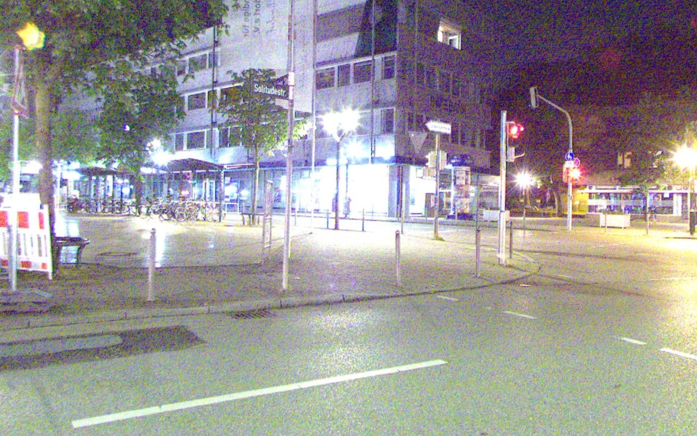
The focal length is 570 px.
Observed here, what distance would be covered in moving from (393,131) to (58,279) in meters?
31.1

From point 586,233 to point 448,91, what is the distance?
21.7 metres

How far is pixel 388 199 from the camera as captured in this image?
4010cm

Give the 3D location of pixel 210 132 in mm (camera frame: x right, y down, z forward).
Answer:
(-12371, -7354, 50732)

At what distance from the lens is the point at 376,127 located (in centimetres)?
3923

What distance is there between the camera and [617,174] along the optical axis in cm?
4431

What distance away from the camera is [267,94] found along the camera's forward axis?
820 cm

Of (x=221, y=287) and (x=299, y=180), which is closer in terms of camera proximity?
(x=221, y=287)

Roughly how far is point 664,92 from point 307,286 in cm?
5382

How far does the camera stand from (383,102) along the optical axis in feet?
126

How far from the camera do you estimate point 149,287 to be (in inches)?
312

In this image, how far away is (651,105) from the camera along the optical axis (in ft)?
143

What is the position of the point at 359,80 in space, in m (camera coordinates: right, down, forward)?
(0.76, -9.20, 39.40)

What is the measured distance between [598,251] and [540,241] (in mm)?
3191

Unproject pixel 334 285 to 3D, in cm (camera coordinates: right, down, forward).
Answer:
(-23, 100, 898)

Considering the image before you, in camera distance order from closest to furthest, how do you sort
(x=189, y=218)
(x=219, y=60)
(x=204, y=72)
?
(x=219, y=60), (x=189, y=218), (x=204, y=72)

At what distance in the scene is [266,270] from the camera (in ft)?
34.1

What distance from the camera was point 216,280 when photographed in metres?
8.87

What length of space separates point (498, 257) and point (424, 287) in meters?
4.58

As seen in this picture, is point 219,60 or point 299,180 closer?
point 219,60

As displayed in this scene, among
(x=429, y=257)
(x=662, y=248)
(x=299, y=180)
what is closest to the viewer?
(x=429, y=257)

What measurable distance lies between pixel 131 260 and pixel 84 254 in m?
1.48
